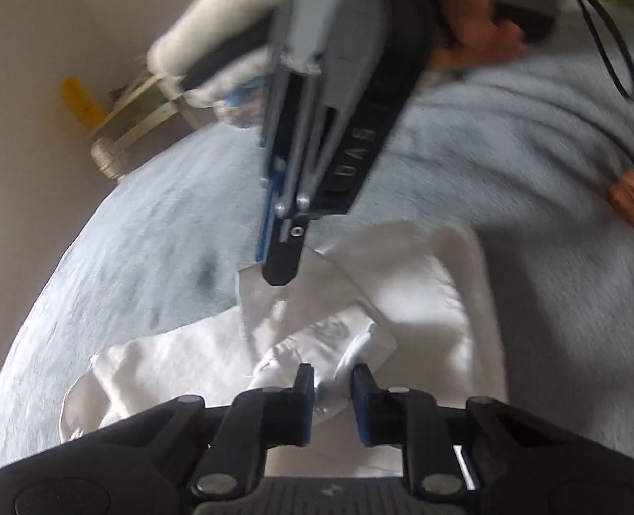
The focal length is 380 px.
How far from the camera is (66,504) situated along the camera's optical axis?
0.141 feet

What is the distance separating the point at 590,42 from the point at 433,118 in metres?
0.238

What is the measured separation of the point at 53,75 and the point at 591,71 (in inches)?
76.29

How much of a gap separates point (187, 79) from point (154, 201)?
279 mm

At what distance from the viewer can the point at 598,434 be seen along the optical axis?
4.32 inches

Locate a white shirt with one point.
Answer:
(429,302)

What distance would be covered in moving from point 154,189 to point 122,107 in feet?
3.242

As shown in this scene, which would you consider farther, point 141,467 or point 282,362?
point 282,362

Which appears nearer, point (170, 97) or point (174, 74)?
point (174, 74)

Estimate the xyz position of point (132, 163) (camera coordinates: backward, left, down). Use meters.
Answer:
(-1.038, 0.559, -0.290)

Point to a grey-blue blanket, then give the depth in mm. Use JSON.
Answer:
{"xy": [532, 139], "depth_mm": 245}

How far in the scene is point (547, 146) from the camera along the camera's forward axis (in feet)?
0.761

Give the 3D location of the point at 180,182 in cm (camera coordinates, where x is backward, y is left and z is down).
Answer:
(-59.2, 22.3, -12.5)

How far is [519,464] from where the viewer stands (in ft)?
0.186

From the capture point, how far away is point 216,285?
12.55 inches

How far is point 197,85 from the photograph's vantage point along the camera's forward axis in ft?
1.304

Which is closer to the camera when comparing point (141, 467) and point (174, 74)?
point (141, 467)

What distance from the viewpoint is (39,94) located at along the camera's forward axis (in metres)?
1.262

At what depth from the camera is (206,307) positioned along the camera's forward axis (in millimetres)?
304
